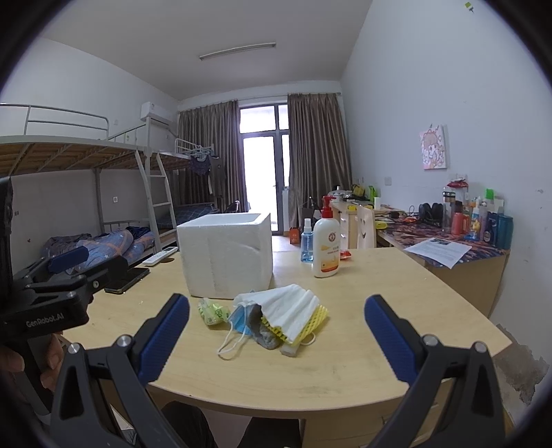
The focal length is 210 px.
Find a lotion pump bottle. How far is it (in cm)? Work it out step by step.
Location: (326, 246)
Edge pixels: (326, 276), (327, 195)
Apparent size = √((327 − 326)² + (276 − 195)²) = 81 px
Real size ≈ 19.7 cm
Distance from the camera = focal length × real size ÷ apparent size = 210 × 19.7 ÷ 81 = 51.1 cm
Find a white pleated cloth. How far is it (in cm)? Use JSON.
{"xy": [293, 310], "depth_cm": 29.5}
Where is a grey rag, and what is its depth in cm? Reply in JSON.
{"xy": [267, 336], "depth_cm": 27.9}
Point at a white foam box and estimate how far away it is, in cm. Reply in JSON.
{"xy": [225, 253], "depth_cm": 39.9}
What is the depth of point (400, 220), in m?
1.173
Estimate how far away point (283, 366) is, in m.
0.241
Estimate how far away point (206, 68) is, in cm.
260.3
